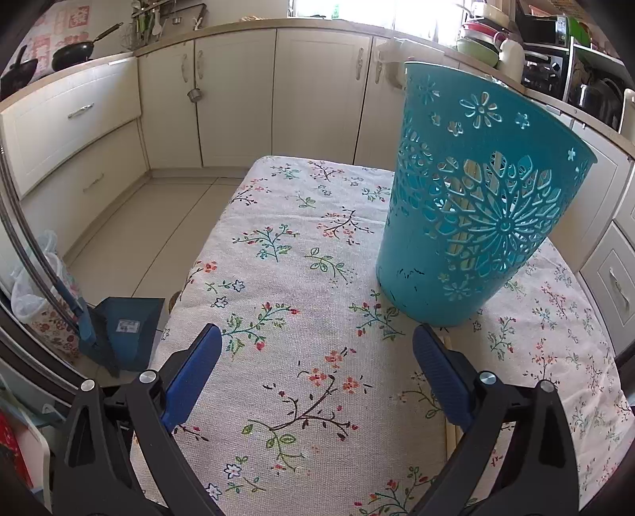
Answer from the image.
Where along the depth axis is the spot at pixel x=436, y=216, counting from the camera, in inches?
4.5
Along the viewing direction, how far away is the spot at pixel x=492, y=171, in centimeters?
8.0
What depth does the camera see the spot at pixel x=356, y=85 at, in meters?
0.780
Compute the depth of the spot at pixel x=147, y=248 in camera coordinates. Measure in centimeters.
77.6
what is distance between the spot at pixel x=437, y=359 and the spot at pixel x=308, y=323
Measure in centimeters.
9.2
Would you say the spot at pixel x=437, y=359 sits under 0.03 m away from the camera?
no
